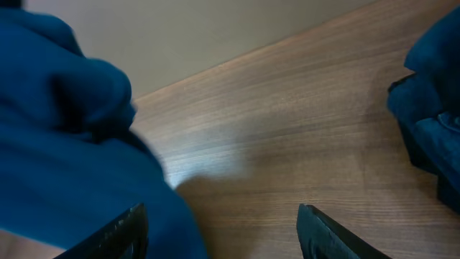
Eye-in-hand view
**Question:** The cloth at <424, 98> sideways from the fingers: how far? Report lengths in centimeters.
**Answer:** 21.4 centimeters right

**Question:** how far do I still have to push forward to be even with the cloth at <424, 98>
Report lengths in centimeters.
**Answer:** 17.3 centimeters

